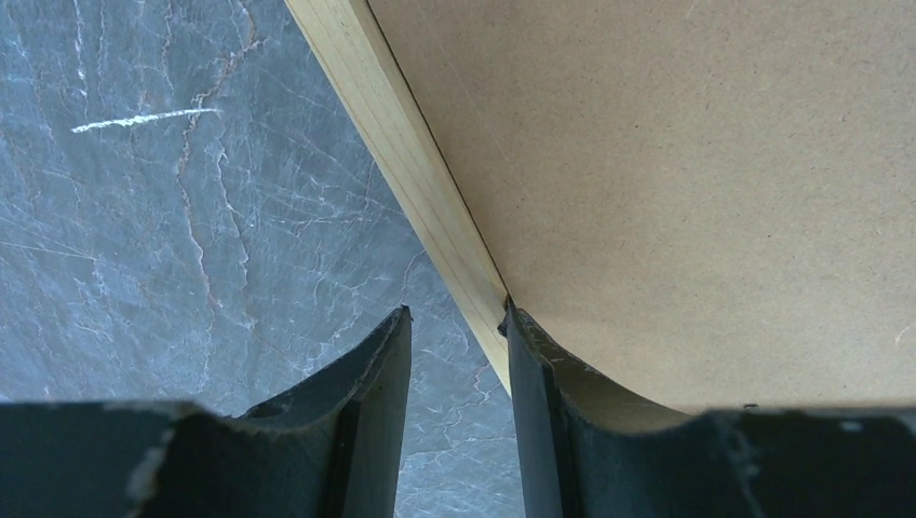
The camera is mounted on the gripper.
[request] From the jaws, how far left or right is the wooden strip located at (338, 26)?
[reply] left 2.8 centimetres
[request] By how much should the gripper move forward to bring its tips level with the wooden strip located at (338, 26)?
[reply] approx. 3.2 centimetres
